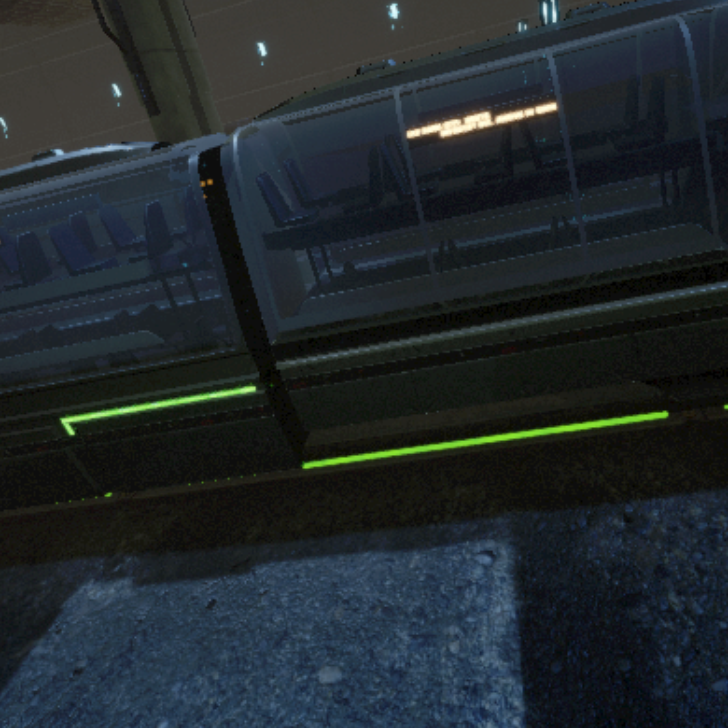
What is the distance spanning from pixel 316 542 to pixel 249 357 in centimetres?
304

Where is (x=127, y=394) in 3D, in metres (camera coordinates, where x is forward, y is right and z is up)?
(9.17, -3.42, -0.38)

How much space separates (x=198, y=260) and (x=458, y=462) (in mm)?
5204

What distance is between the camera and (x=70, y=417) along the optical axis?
9527 mm

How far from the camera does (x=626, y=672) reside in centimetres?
631

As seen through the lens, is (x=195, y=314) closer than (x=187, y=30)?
Yes

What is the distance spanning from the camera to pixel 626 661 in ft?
21.0

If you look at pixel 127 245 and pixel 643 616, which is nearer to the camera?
pixel 643 616

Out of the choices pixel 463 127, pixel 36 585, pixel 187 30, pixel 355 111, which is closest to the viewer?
pixel 463 127

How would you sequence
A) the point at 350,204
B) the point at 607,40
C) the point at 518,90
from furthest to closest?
the point at 607,40
the point at 518,90
the point at 350,204

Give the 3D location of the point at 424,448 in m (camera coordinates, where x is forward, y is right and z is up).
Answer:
(10.31, 1.06, -1.37)

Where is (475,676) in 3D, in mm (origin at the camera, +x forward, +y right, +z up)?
(6816, 1226, -3301)

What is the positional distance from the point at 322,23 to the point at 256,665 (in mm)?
22039

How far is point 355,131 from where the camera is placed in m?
23.6

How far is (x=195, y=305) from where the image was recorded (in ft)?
36.8

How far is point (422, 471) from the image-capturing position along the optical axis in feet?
33.4

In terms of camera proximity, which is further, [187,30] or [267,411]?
[187,30]

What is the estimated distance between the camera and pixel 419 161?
939 inches

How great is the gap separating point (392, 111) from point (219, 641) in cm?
2019

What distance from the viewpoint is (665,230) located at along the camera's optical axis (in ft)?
22.4

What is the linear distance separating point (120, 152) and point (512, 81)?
17799 millimetres

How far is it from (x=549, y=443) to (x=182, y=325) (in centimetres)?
610

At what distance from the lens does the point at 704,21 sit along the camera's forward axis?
926cm
